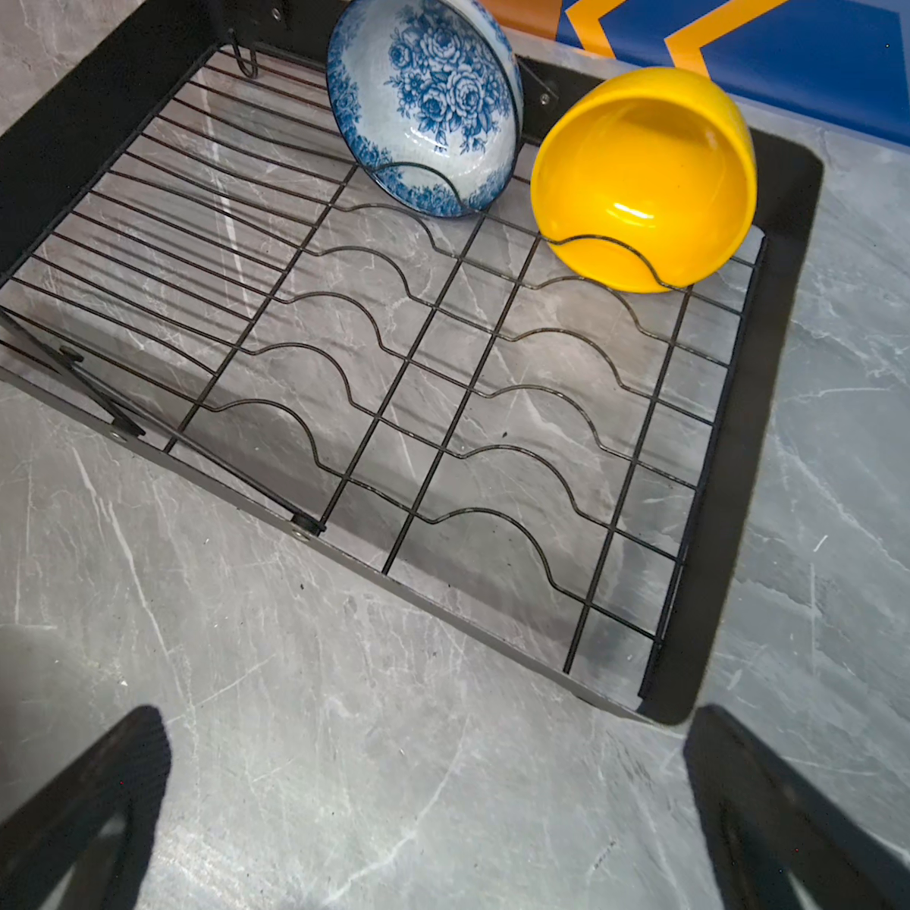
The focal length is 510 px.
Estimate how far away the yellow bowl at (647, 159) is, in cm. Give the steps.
Real size ≈ 10.8 cm
Edges: (622, 75), (664, 288)
Size in the image = √((664 − 622)² + (288 − 75)²) = 217 px
Depth = focal length × real size ÷ size in the image = 510 × 10.8 ÷ 217 = 25.4 cm
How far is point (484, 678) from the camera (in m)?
0.244
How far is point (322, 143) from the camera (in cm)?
36.6
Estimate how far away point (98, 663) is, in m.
0.248
